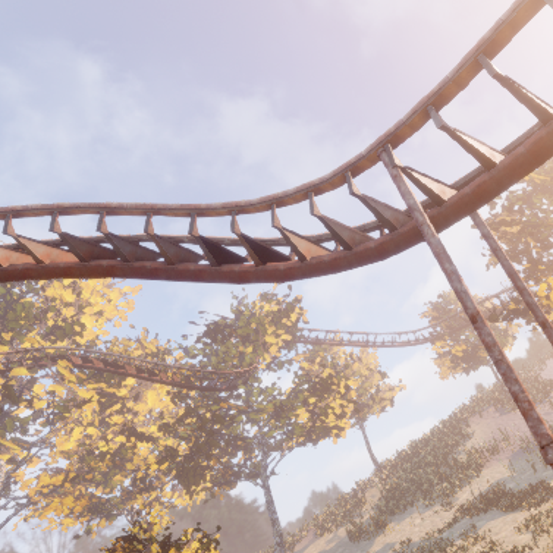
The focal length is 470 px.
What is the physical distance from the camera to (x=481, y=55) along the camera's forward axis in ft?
15.9

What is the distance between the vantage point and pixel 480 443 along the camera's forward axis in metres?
37.4

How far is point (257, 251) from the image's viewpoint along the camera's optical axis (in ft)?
27.0

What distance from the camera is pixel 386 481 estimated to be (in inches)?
1805

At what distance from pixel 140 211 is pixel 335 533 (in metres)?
40.8

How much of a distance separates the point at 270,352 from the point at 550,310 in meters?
21.4

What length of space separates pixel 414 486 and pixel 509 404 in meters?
12.9

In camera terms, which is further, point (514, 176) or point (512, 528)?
point (512, 528)

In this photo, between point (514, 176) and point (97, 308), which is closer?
point (514, 176)

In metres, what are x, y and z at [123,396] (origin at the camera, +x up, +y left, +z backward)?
(-10.23, 13.14, -46.35)

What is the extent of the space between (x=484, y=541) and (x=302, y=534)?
25519 millimetres

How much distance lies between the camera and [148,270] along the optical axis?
9.20 m

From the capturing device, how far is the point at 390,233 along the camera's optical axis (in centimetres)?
698

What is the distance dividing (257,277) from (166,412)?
39868mm

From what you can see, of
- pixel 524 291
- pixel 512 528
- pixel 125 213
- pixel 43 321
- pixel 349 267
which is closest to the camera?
pixel 524 291

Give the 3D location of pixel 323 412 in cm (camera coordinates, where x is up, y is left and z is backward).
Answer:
(-939, -359, -3487)

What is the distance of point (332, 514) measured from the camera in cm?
4730

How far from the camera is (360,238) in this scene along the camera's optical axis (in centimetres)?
774

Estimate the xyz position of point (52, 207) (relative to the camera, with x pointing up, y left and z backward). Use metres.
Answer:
(1.30, 3.88, -8.83)

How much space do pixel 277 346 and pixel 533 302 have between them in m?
32.8

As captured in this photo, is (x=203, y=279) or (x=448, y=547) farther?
(x=448, y=547)

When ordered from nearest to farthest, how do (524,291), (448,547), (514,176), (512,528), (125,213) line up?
(514,176) → (524,291) → (125,213) → (512,528) → (448,547)

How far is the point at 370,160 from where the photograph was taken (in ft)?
20.6
